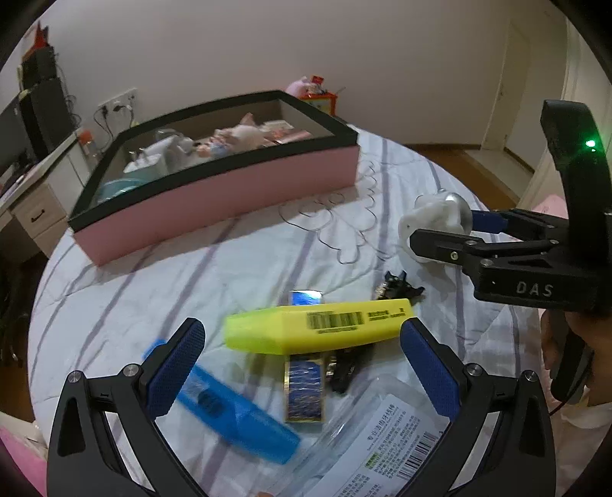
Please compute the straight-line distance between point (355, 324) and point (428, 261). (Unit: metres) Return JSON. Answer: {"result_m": 0.091}
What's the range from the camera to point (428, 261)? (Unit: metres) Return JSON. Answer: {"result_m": 0.162}
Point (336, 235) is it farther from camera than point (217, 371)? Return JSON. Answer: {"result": true}
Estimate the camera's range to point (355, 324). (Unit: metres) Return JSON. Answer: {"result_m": 0.112}
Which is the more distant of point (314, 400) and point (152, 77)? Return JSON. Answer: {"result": "point (152, 77)"}
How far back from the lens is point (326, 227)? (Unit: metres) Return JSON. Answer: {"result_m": 0.189}
